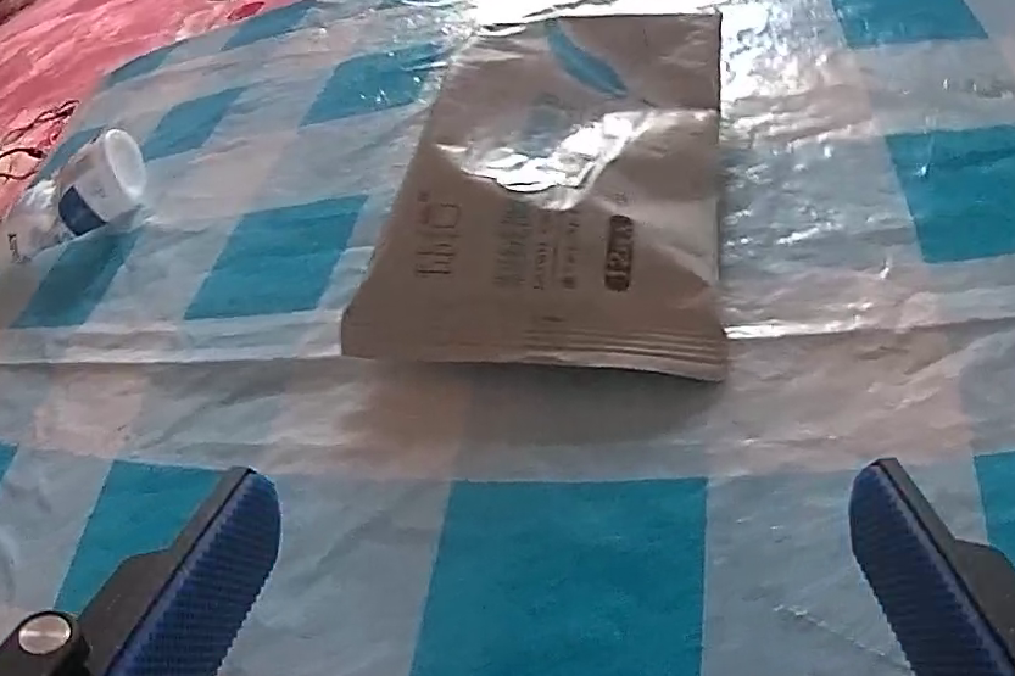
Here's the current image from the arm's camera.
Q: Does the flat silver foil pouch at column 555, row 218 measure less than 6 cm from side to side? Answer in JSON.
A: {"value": false}
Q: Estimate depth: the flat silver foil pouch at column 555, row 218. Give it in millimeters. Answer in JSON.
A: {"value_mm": 182}
